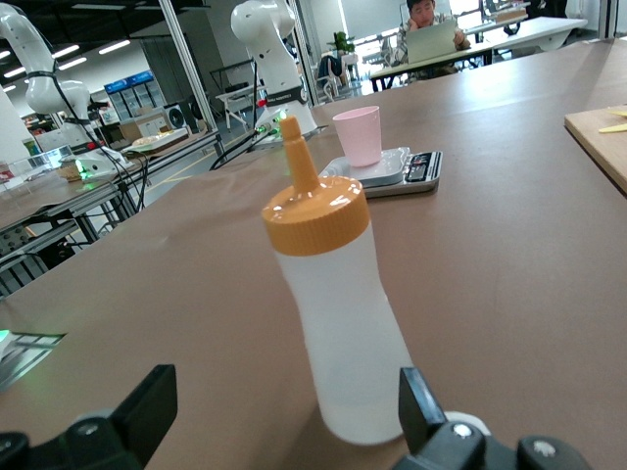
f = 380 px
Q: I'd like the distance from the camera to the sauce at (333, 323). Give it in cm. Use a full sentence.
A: From the lens, the sauce at (333, 323) is about 19.5 centimetres away.
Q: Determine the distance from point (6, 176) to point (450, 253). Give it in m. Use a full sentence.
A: Taking depth into account, point (6, 176) and point (450, 253) are 2.220 metres apart.
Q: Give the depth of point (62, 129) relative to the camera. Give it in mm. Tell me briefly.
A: Measured from the camera, point (62, 129) is 1555 millimetres away.
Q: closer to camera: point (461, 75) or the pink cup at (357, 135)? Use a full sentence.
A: Comparing point (461, 75) with the pink cup at (357, 135), the nearer to the camera is the pink cup at (357, 135).
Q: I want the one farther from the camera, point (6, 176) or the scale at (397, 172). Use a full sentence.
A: Checking point (6, 176) against the scale at (397, 172), the farther from the camera turns out to be point (6, 176).
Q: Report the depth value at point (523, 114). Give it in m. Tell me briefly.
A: Along the camera's viewing axis, point (523, 114) is 0.798 metres out.
